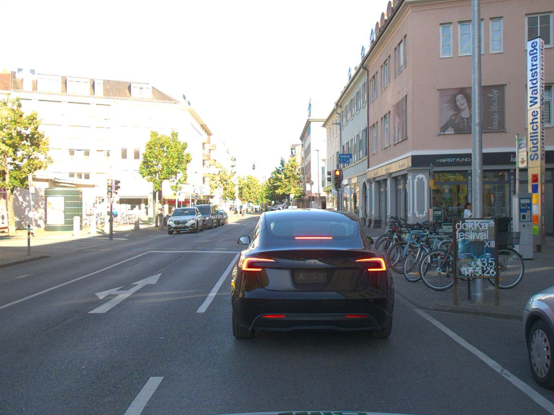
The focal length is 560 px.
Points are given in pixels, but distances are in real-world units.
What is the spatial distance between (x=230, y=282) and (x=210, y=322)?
395 centimetres

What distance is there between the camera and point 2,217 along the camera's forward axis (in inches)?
1367

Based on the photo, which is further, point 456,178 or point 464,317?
point 456,178

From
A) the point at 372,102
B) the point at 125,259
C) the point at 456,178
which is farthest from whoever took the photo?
the point at 372,102

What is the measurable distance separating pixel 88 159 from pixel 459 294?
78301 mm

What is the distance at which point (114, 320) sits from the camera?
755 cm

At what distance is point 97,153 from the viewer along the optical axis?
8071 cm

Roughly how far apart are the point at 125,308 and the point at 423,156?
21.0 meters

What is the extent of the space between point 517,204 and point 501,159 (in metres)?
12.0

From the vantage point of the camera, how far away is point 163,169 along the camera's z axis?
4508 cm

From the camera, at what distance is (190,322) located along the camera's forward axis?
7.36 m

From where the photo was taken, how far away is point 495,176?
101 ft

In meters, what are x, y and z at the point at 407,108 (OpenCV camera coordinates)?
(6.64, -4.79, 28.14)

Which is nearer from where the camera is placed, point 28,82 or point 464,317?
point 464,317

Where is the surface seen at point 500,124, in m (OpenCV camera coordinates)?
(10.46, -3.71, 25.79)

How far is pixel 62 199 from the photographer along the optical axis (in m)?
36.6

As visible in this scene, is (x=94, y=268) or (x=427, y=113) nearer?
(x=94, y=268)

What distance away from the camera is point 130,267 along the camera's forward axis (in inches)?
569

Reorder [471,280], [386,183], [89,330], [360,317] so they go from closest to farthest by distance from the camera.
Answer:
1. [360,317]
2. [89,330]
3. [471,280]
4. [386,183]

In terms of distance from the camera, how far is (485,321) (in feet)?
24.3

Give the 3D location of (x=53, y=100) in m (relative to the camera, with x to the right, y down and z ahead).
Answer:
(-30.86, -14.10, 78.09)

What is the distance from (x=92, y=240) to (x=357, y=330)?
24553 mm

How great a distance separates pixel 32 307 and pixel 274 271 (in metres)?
4.95
